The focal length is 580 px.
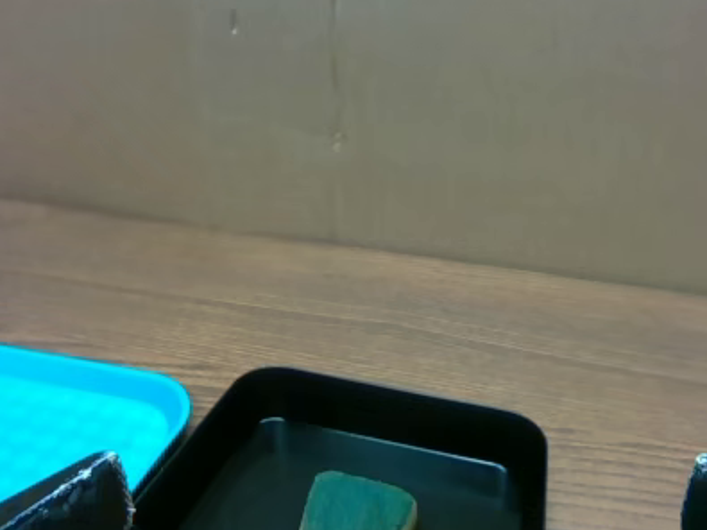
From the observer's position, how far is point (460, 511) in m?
0.315

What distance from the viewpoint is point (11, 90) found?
69.4cm

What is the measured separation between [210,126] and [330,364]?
12.88 inches

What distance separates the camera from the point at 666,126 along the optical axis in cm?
52.5

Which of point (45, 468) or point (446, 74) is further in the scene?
point (446, 74)

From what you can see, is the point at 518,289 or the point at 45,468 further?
the point at 518,289

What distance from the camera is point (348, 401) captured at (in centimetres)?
36.4

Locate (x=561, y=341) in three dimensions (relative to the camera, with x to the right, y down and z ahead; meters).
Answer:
(0.181, 0.066, 0.491)

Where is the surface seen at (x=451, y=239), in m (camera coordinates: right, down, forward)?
(0.110, -0.028, 0.634)

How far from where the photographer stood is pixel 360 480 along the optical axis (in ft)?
0.974

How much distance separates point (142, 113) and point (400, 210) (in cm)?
30.3

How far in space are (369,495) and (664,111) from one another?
0.448m

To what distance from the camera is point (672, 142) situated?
53.0 centimetres

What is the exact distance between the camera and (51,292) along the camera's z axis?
1.780ft

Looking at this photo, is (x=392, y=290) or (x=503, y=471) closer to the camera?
(x=503, y=471)

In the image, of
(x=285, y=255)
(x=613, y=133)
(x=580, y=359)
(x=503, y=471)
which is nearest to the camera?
(x=503, y=471)

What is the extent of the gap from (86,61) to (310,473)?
52.9cm

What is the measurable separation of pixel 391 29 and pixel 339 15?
0.052m

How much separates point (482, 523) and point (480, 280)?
320 mm

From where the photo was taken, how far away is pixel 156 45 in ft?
2.033

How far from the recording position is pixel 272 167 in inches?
25.50

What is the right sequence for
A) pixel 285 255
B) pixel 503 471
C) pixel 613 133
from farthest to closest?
pixel 285 255
pixel 613 133
pixel 503 471

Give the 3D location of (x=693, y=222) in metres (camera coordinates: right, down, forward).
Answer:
(0.344, -0.043, 0.558)
